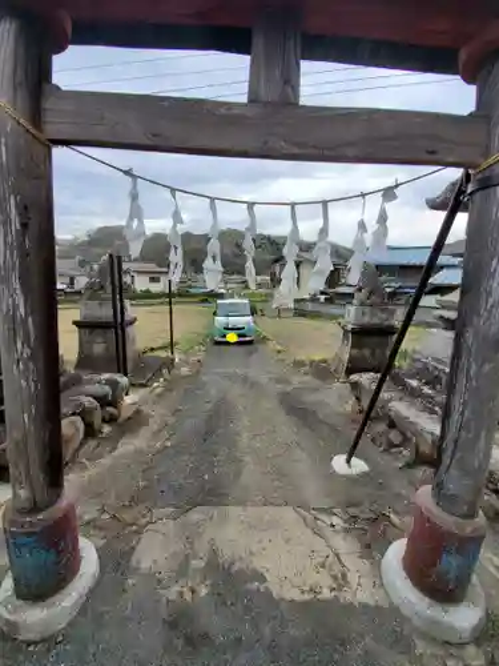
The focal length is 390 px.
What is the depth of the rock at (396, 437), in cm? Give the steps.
Edge pixels: (395, 428), (395, 447)
Actual size ≈ 23.5 cm
Size in the image = 447 - 428 = 19 px
Depth = focal length × actual size / size in the image = 390 × 23.5 / 19 = 482.4 cm
